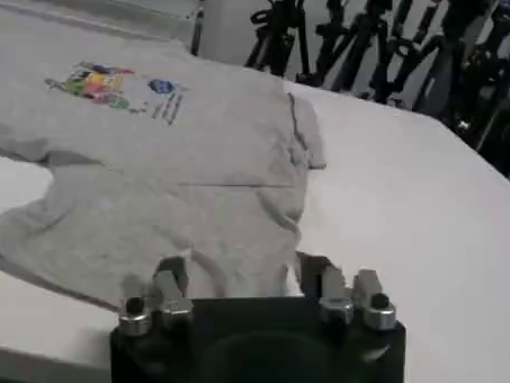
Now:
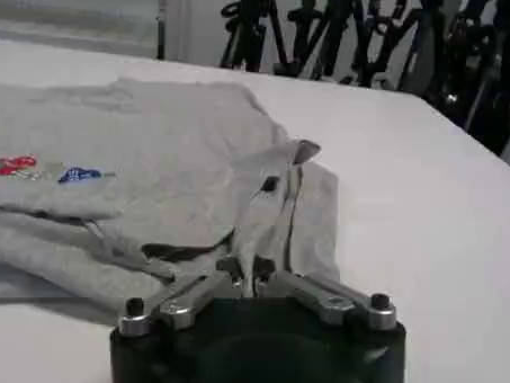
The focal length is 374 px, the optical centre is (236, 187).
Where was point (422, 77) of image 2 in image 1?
[437, 101]
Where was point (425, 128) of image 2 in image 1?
[442, 149]
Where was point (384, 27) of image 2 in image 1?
[405, 49]
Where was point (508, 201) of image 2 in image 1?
out of view
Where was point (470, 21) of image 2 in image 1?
[488, 54]
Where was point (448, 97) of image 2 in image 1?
[460, 123]
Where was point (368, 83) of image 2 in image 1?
[385, 102]
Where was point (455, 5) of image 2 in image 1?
[474, 36]
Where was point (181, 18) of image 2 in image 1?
[211, 19]
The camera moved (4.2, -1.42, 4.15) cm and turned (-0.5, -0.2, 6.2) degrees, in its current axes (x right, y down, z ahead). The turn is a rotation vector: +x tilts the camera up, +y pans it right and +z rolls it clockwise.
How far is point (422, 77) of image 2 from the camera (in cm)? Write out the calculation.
Same point in image 1: (437, 101)
Lens distortion: small
With the camera's turn undone = (437, 101) rotated by (0.5, 0.2, -6.2) degrees = (428, 76)
Shift in x = 428 - 422 = 6 px, too small to triangulate
Depth ~ 116.7 cm
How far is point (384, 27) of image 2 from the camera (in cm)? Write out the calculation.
Same point in image 1: (405, 49)
Lens distortion: small
With the camera's turn undone = (405, 49) rotated by (0.5, 0.2, -6.2) degrees = (391, 27)
Shift in x = 391 - 384 = 7 px, too small to triangulate
Depth ~ 128.6 cm
